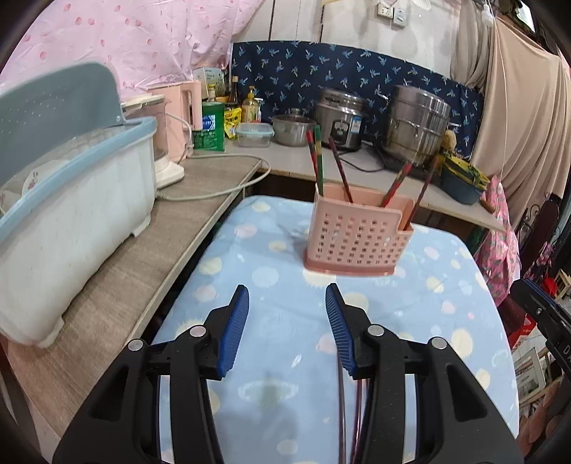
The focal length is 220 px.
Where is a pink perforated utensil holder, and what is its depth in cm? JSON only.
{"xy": [357, 243], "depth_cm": 35.4}
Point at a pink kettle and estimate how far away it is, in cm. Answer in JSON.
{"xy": [182, 106], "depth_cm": 50.0}
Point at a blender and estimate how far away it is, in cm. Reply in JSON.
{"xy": [160, 150], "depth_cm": 47.3}
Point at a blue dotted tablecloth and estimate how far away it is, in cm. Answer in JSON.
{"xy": [435, 306], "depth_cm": 33.6}
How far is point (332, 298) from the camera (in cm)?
10.8
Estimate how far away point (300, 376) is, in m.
0.242
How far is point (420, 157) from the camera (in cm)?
73.6
